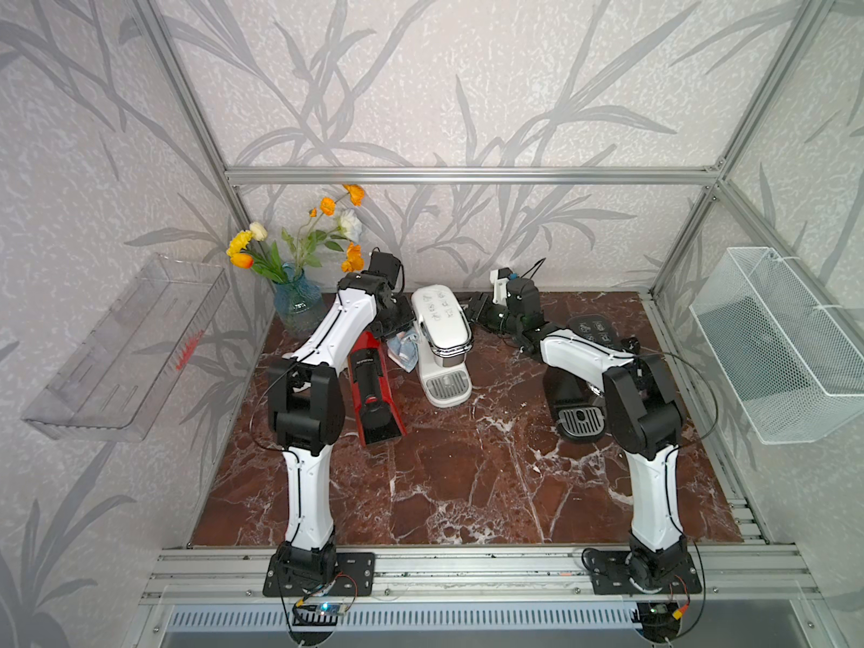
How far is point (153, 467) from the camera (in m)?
0.77
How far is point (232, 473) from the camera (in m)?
0.88
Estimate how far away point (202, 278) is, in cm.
90.6
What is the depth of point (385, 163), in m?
0.96
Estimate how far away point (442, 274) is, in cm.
123.6
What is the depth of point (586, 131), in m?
0.91
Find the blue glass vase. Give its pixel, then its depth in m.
(292, 297), 1.051 m
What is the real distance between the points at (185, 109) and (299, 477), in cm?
78.3
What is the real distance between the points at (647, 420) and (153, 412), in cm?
74.1
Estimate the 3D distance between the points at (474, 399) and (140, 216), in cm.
78.8
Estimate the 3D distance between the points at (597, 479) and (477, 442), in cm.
27.2
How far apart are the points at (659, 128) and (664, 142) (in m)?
0.04
